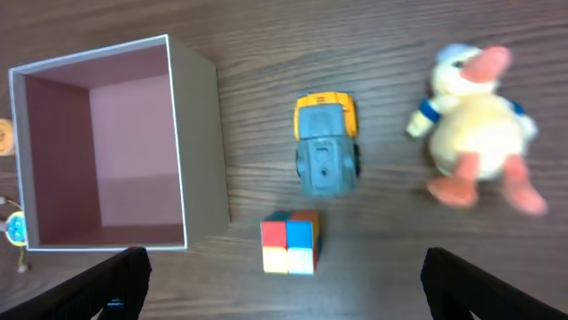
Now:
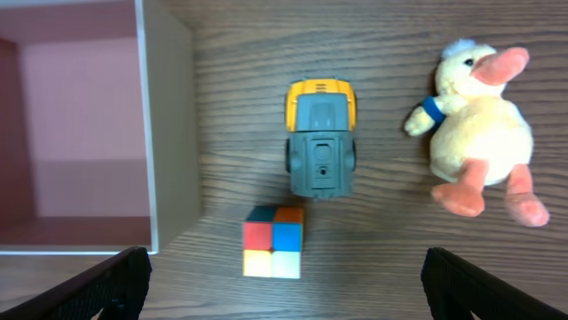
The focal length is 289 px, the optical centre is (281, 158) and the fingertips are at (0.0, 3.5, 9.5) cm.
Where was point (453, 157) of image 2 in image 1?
[448, 153]
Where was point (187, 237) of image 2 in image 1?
[219, 241]
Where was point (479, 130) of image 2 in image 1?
[469, 124]
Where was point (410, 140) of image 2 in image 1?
[414, 141]
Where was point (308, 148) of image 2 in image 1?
[310, 153]
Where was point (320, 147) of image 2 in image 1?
[320, 151]
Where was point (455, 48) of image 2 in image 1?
[446, 53]
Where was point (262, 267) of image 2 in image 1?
[279, 263]
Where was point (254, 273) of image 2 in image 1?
[272, 269]
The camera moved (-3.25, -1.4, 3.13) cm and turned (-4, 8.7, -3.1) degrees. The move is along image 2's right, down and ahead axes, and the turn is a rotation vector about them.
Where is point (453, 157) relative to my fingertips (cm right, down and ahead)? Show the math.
In image 1: (448, 153)
Lens distortion: small
Without the rotation = (448, 153) rotated by (4, -8.7, 3.1) degrees = (395, 141)
Parallax in x = 395 - 453 = -58 px
Pixels from centre = 395 - 281 = 114 px
Depth = (focal length × move right - pixels from centre × move ahead) / parallax = (289 × (-3.25) - 114 × 3.13) / (-58) = (-939.25 - 356.82) / (-58) = -1296.07 / (-58) = 22.3 cm
Right of the camera ≈ 13.4 cm
Down from the camera ≈ -0.1 cm
From the fingertips = (right, down, depth) - fingertips = (13.4, -0.1, 22.3) - (0.0, 3.5, 9.5) = (13.4, -3.6, 12.8) cm
Would the fingertips close on that exact spot? no
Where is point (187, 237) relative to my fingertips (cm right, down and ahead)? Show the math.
In image 1: (219, 241)
Lens distortion: small
Without the rotation = (219, 241) rotated by (4, -8.7, 3.1) degrees = (169, 218)
Parallax in y = 218 - 237 = -19 px
Pixels from centre = 218 - 158 = 60 px
Depth = (focal length × move down - pixels from centre × move ahead) / parallax = (289 × (-1.4) - 60 × 3.13) / (-19) = (-404.6 - 187.8) / (-19) = -592.4 / (-19) = 31.2 cm
Right of the camera = (x - centre x) × depth / focal length = (187 - 281) × 31.2 / 289 = -10.1 cm
Down from the camera = (y - centre y) × depth / focal length = (237 - 158) × 31.2 / 289 = 8.5 cm
From the fingertips = (right, down, depth) - fingertips = (-10.1, 8.5, 31.2) - (0.0, 3.5, 9.5) = (-10.1, 5.0, 21.7) cm
Would the fingertips close on that exact spot? no
